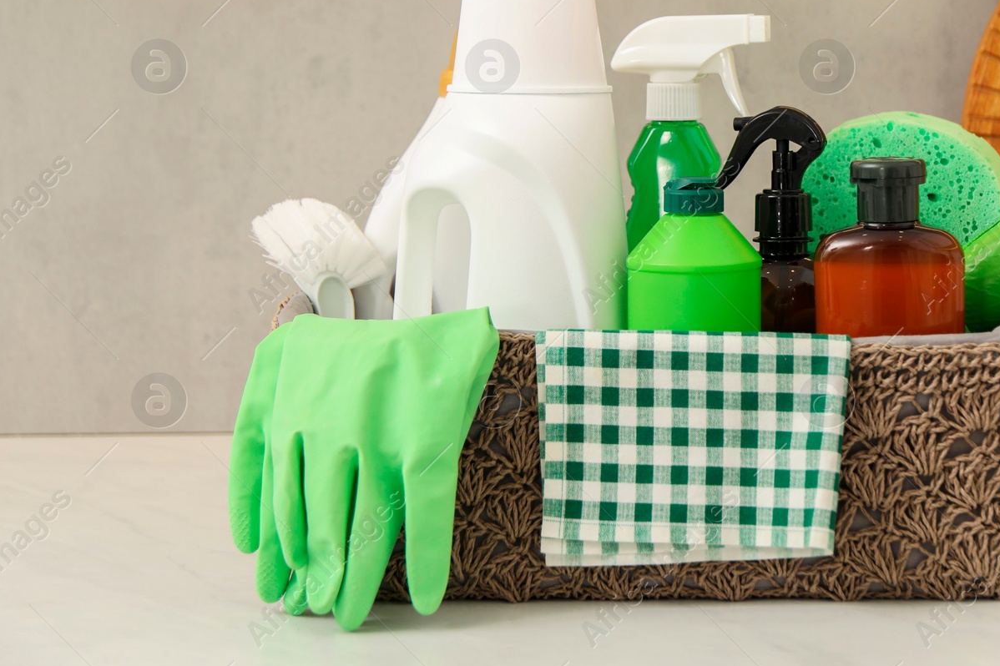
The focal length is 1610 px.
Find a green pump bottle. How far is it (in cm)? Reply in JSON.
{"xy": [679, 100], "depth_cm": 89.6}
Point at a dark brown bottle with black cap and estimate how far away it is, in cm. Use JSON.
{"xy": [780, 214], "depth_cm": 85.9}
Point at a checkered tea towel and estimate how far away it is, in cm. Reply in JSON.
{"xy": [689, 445], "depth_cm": 78.4}
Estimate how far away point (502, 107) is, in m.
0.83
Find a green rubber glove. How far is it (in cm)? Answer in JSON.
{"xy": [366, 452], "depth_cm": 75.8}
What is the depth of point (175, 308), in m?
1.14
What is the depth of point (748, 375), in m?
0.78
